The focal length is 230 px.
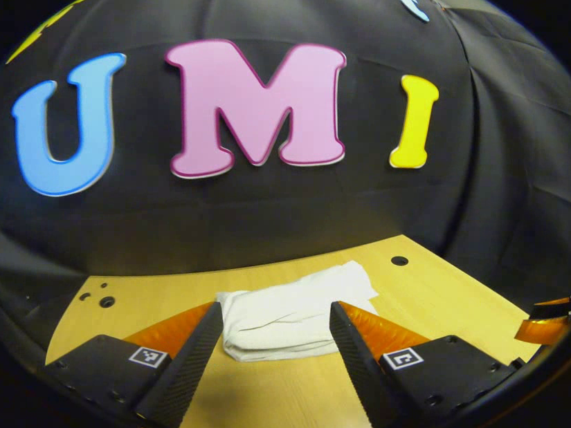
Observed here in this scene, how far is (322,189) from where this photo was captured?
487 millimetres

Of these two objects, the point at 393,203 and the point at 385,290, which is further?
the point at 393,203

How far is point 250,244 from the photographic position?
0.53m

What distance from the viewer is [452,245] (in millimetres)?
684

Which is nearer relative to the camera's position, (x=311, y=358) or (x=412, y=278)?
(x=311, y=358)

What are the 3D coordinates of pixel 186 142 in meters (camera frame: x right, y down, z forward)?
(-0.174, -0.143, 0.344)

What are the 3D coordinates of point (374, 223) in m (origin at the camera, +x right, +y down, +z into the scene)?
(0.260, 0.033, 0.608)

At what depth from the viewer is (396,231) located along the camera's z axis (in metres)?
0.66

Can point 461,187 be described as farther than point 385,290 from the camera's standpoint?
Yes

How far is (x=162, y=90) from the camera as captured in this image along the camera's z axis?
281 millimetres

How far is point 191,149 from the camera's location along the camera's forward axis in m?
0.35

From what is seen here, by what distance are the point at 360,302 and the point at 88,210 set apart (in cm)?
63.7

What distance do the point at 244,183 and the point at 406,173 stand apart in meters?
0.43

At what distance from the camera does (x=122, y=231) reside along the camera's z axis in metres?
0.41

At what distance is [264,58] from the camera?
0.30 metres

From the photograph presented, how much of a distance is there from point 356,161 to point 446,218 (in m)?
0.55

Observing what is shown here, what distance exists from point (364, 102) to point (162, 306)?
2.268 feet
